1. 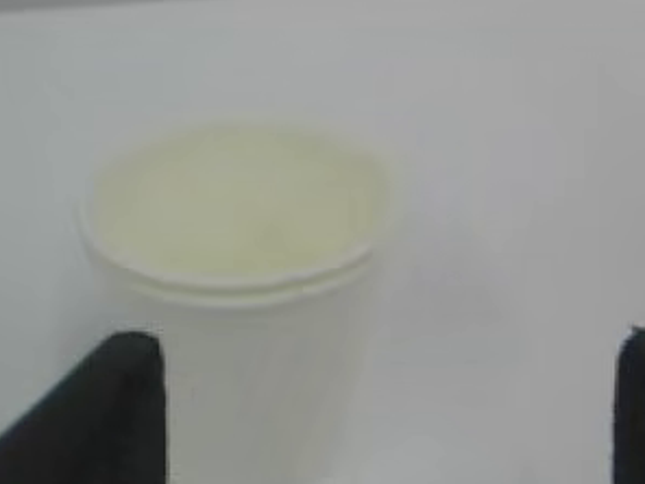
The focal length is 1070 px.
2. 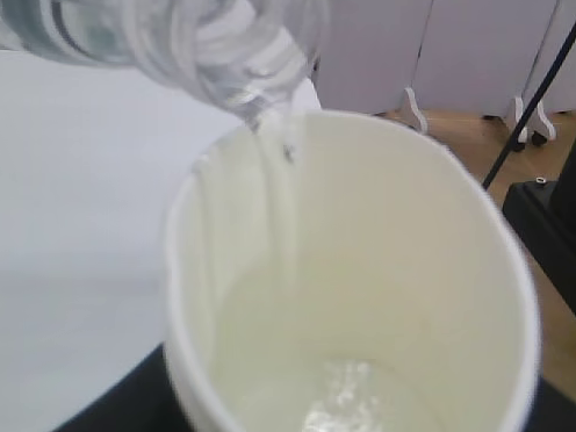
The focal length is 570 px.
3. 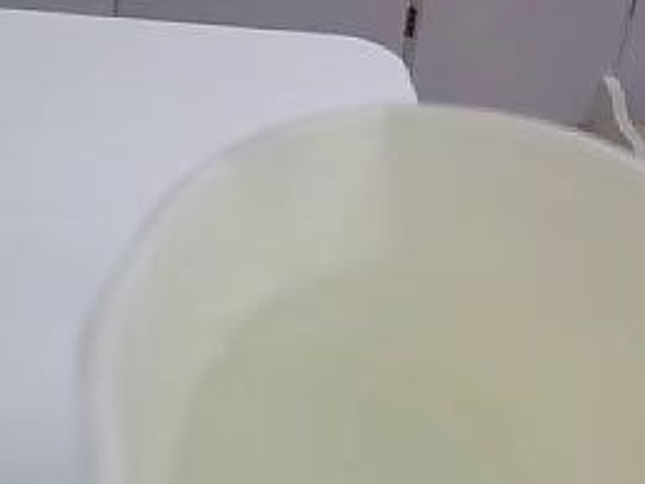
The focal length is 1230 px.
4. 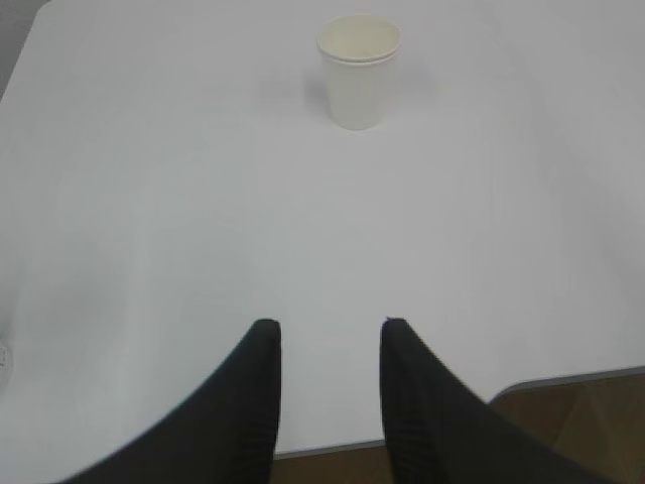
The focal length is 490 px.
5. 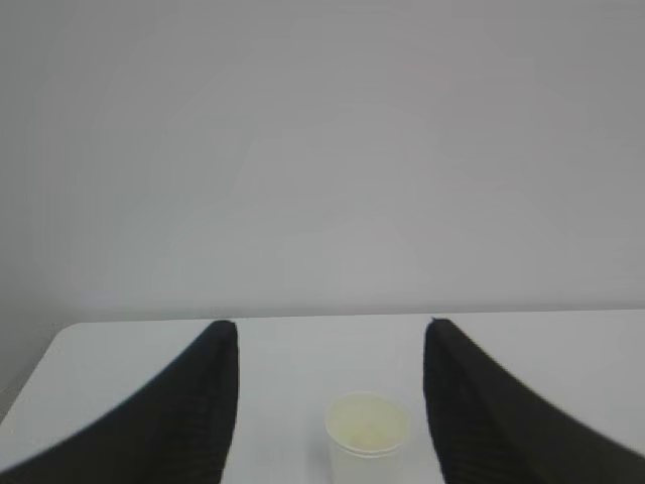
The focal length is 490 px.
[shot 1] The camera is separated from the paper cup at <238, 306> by 0.237m.
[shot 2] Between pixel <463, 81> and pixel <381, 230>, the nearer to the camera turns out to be pixel <381, 230>.
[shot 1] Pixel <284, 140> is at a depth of 0.288m.
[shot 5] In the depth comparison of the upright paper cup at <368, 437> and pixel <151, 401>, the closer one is pixel <151, 401>.
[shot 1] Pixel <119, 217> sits 0.264m from the camera.
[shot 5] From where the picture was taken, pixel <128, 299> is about 0.714m away.
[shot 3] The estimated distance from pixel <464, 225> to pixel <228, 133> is 0.346m.
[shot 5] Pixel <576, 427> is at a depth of 0.074m.
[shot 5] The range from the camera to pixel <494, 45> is 0.580m.
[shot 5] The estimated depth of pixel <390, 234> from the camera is 0.697m.
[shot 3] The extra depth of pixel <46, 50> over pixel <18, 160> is 0.074m.
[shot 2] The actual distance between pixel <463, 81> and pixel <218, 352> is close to 2.065m.
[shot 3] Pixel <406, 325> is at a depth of 0.124m.
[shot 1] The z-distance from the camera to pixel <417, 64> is 0.465m.
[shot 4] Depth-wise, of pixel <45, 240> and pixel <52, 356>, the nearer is pixel <52, 356>.
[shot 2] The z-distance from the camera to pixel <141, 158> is 0.391m.
